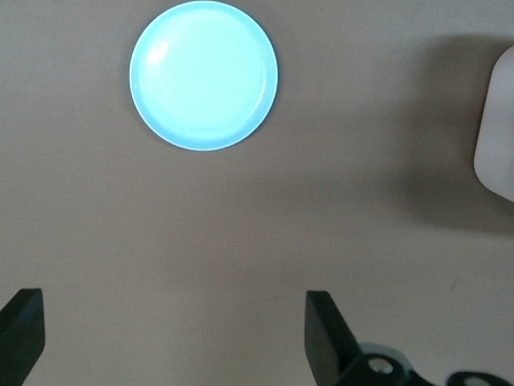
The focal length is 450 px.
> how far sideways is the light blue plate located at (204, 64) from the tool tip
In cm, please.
1.3 cm to the right.
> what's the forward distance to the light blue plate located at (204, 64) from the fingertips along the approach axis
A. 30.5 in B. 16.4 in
B. 16.4 in
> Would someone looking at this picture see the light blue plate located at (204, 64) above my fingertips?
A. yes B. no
A. yes
